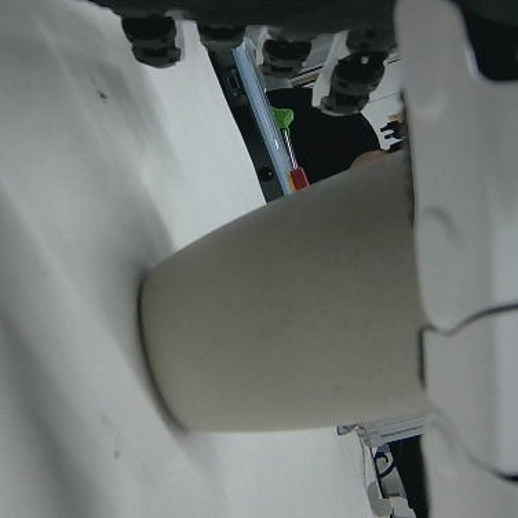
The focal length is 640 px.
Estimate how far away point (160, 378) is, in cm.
18.5
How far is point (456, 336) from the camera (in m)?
0.105
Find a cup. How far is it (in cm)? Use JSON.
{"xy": [288, 318], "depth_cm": 16.6}
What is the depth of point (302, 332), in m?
0.165
